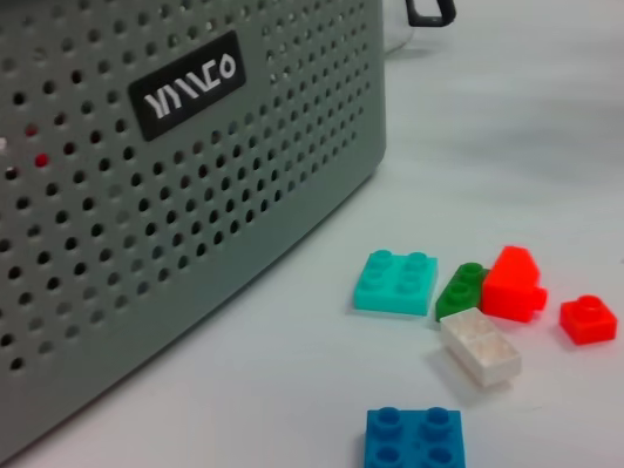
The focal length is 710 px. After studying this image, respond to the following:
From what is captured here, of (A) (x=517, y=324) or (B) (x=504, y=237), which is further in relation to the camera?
(B) (x=504, y=237)

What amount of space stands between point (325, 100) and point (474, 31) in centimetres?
35.4

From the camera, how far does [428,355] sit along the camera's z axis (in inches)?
10.96

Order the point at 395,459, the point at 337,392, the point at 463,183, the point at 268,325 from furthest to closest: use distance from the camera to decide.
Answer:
the point at 463,183 → the point at 268,325 → the point at 337,392 → the point at 395,459

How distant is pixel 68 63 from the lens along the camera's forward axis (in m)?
0.224

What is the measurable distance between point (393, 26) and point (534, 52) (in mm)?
148

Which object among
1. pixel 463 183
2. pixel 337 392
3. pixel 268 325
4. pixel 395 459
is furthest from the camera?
pixel 463 183

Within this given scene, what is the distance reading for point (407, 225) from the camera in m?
0.366

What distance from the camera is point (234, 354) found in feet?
0.961

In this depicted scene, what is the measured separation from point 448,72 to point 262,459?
0.394 meters

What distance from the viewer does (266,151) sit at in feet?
1.012

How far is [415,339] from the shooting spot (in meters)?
0.287

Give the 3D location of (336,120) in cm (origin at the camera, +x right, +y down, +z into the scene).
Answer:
(1.2, -5.6, 35.3)

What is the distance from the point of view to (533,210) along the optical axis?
0.364 m

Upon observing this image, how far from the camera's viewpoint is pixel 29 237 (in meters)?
0.228

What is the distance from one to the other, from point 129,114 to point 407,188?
19.5 cm

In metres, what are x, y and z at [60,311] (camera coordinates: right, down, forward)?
(-0.084, 0.026, 0.242)

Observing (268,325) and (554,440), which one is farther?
(268,325)

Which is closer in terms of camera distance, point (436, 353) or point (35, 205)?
point (35, 205)

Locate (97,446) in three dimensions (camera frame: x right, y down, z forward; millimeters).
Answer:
(-77, 76, 259)

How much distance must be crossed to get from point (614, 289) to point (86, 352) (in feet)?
0.697

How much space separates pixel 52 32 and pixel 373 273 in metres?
0.161

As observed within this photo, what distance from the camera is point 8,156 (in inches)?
8.51
